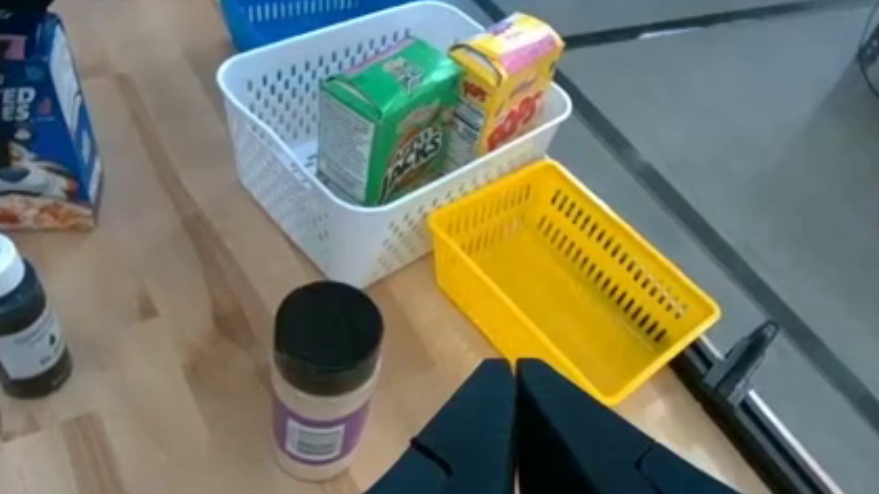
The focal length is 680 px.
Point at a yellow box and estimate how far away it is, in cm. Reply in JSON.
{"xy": [505, 59], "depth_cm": 38.4}
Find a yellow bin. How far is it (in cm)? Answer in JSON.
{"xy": [580, 302], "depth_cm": 45.4}
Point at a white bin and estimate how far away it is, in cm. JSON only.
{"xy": [363, 241], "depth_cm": 38.3}
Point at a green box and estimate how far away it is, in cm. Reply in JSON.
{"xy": [390, 101], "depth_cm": 34.6}
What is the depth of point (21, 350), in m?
0.309
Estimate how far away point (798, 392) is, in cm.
151.5
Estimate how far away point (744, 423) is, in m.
0.404
